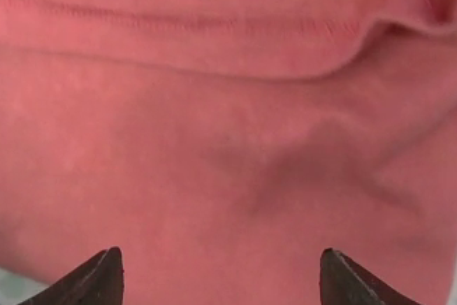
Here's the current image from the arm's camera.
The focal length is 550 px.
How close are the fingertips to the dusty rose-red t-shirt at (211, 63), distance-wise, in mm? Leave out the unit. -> 82
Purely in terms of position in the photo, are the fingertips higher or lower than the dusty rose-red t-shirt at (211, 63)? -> lower
